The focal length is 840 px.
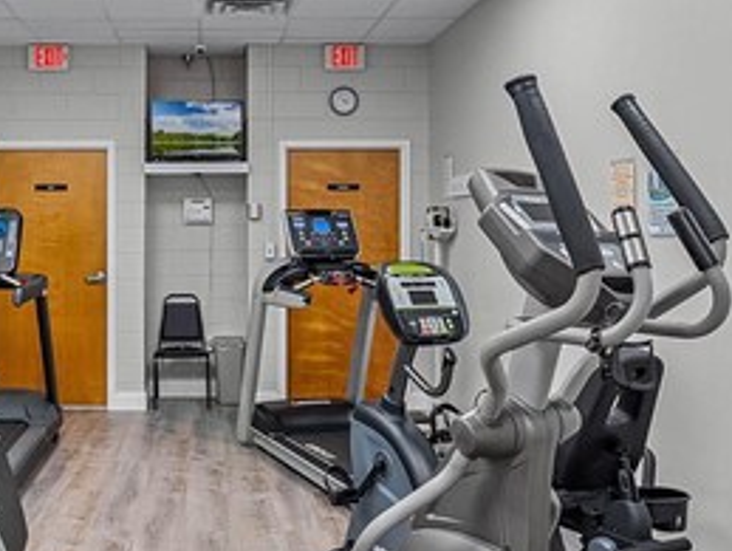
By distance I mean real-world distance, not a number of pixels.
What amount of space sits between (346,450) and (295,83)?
296 cm

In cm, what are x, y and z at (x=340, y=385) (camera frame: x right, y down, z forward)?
(-25, 85, 675)

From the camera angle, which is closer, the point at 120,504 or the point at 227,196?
the point at 120,504

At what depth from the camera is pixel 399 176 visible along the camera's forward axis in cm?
664

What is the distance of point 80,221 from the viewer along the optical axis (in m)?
6.23

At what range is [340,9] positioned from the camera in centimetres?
540

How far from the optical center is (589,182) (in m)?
3.99

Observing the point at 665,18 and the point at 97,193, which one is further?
the point at 97,193

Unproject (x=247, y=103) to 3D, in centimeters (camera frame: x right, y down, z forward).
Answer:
(-94, -134, 642)

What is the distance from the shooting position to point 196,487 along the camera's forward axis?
4.47 meters

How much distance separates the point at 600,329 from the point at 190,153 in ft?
16.9

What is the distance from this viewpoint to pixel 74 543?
3.54 metres

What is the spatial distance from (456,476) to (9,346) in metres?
5.29

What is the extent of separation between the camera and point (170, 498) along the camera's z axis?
14.0 feet

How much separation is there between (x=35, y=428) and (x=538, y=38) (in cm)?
353

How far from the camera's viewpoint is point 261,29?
19.1 ft

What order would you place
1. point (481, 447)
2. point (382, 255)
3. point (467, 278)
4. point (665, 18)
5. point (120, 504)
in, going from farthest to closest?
1. point (382, 255)
2. point (467, 278)
3. point (120, 504)
4. point (665, 18)
5. point (481, 447)

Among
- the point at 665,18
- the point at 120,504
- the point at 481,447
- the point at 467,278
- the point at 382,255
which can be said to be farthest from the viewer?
the point at 382,255

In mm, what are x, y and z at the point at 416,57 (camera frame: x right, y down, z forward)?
(348, -1685, 6589)

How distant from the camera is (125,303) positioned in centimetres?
633

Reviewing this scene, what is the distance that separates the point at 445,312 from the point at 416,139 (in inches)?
140

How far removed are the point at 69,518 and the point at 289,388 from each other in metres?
2.92

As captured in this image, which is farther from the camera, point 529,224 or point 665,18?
point 665,18
